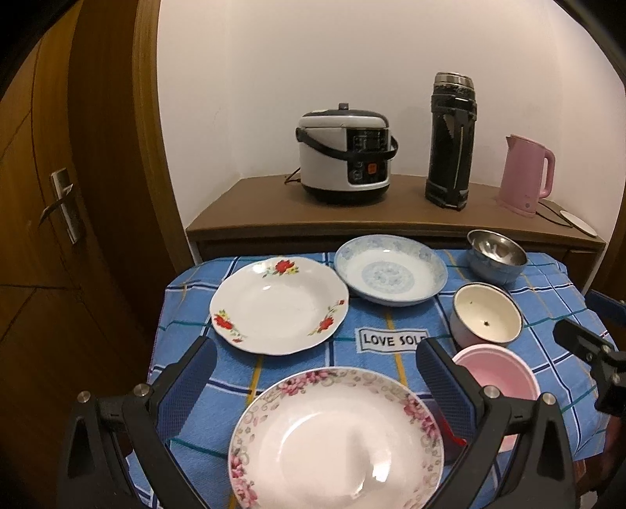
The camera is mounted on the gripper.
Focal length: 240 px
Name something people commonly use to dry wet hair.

A towel

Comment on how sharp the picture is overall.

Mostly clear, slightly soft

Determine whether the worktop at (188,297) is located at a distance greater than 50 cm from the camera.

No

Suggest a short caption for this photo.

Dishes laid out before a robot gripper

How far away does the point at (145,183) sit from the point where this was shot? Report lengths in centimetres.

28.9 cm

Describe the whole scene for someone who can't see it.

Patterned plates and several bowls sit on a blue checked cloth, with dark gripper fingers reaching in from the bottom and right. Behind them, a rice cooker, a tall black flask and a pink kettle stand on a brown surface against a white wall. A wooden door with a metal handle is on the left.

